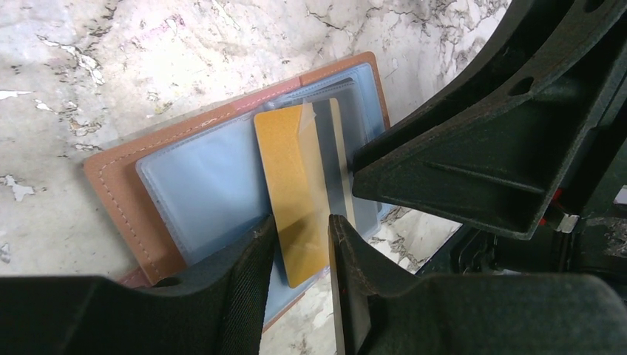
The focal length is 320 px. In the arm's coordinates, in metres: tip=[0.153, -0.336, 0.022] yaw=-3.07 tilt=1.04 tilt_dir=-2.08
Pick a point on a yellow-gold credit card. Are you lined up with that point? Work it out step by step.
Yellow-gold credit card: at (296, 177)
Going straight down, the gripper lands at: (293, 219)
Error right in the picture ≈ 0.001 m
Error up in the picture ≈ 0.020 m
Picture right, in the arm's axes = (cos(yaw), sin(yaw)) = (cos(-3.07), sin(-3.07)) = (-0.997, -0.072)
Picture up, in the arm's axes = (-sin(yaw), cos(yaw)) = (0.072, -0.997)
Move = error right × picture right + error up × picture up = 0.001 × (-0.997, -0.072) + 0.020 × (0.072, -0.997) = (0.000, -0.020) m
Target = tip + move = (0.153, -0.336) + (0.000, -0.020) = (0.153, -0.356) m
Length of the move = √(0.000² + (-0.020)²) = 0.02000 m
Lined up (within 0.02 m)? 0.02000 ≥ 0.02, so no
